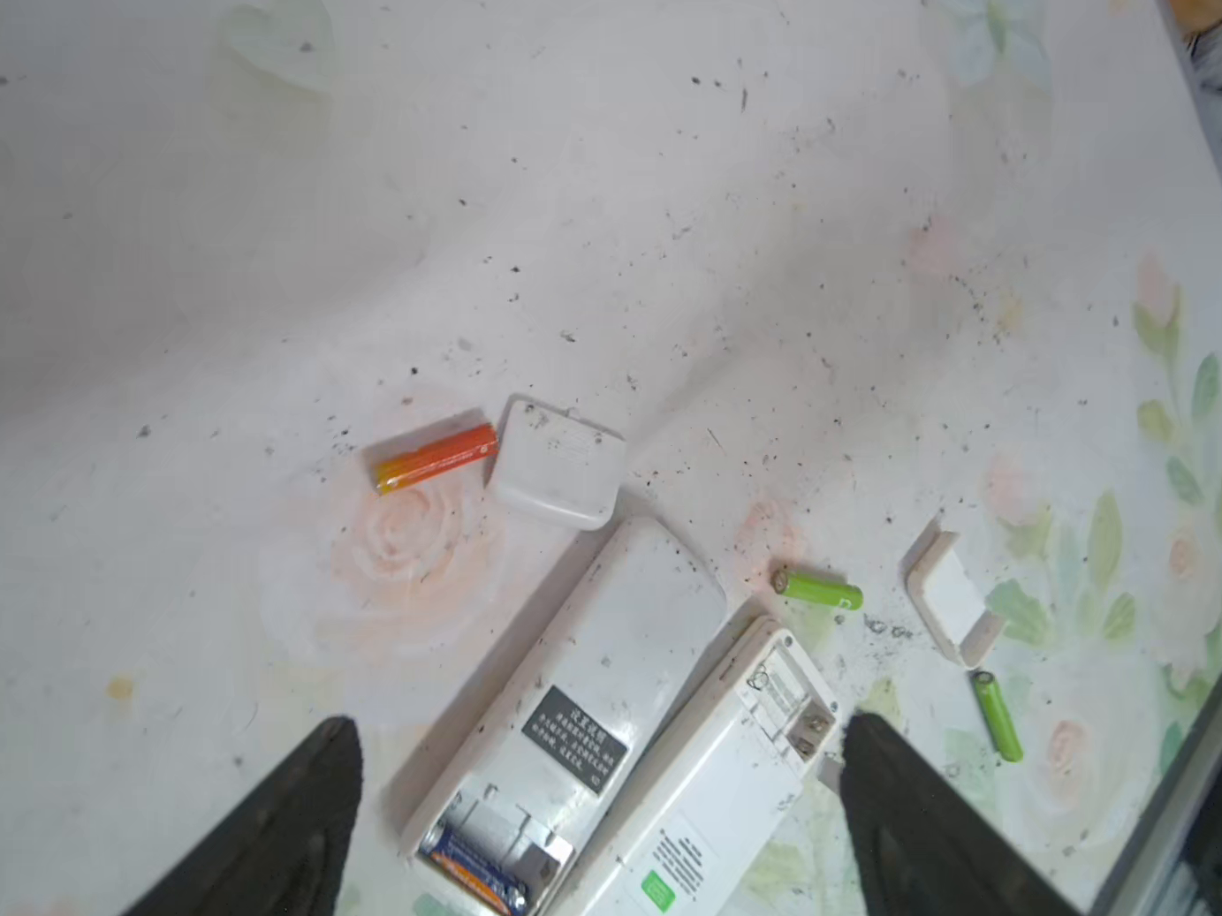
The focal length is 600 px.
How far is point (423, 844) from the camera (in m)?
0.19
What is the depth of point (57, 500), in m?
0.17
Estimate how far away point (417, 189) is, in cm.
21.2
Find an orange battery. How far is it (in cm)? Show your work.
Position in the image: (465, 447)
Endpoints: (374, 481), (495, 436)
Size in the image = sqrt((495 - 374)**2 + (481 - 436)**2) = 129 px
Actual size ~ 4.1 cm
Distance from the camera = focal length * actual size / size in the image = 600 * 4.1 / 129 = 19.1 cm
